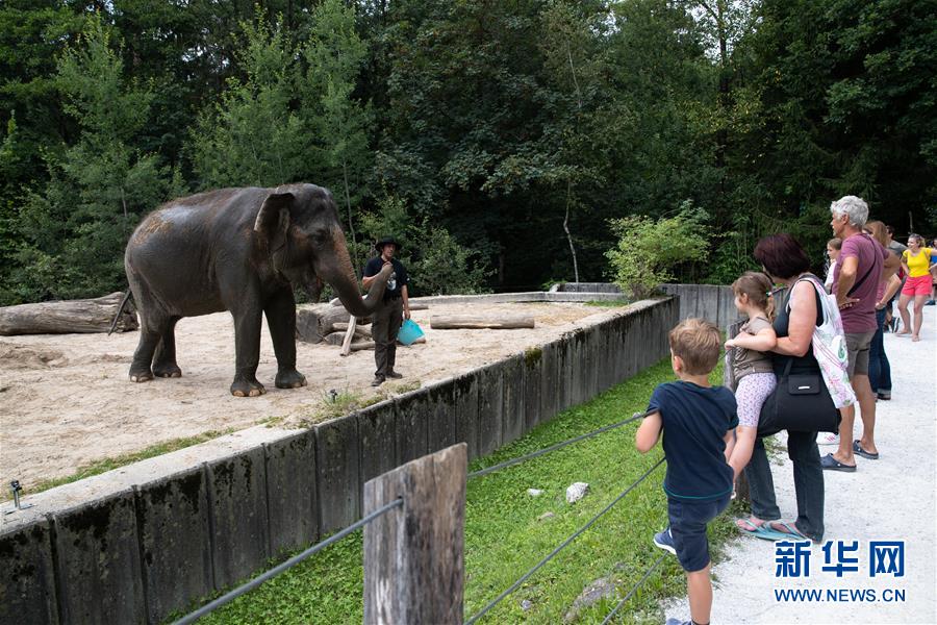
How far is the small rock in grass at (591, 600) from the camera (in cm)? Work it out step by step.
Edges: (564, 617), (615, 584)
Real size ~ 30.4 cm
Size in the image = sqrt((615 - 564)**2 + (617 - 584)**2) = 61 px
Focal length ~ 670 px
Distance from the camera = focal length * real size / size in the image = 670 * 30.4 / 61 = 333.9 cm
